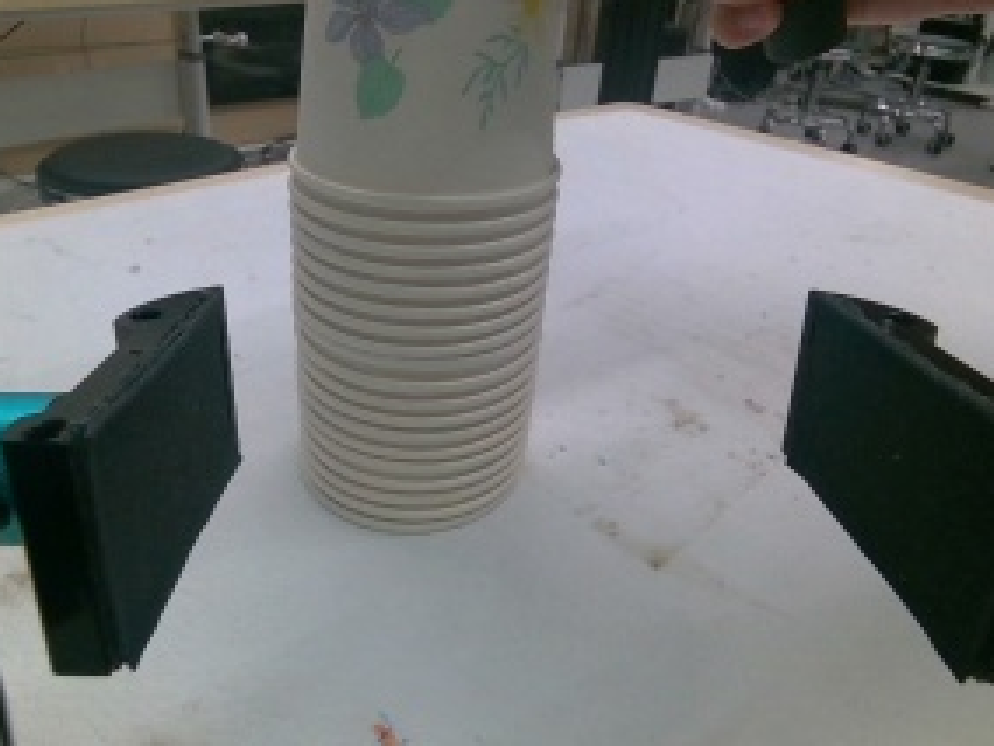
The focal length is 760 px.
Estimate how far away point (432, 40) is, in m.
0.162
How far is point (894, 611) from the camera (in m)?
0.203
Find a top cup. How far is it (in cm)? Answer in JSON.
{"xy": [432, 12], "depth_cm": 16.0}
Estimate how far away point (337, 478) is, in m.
0.220
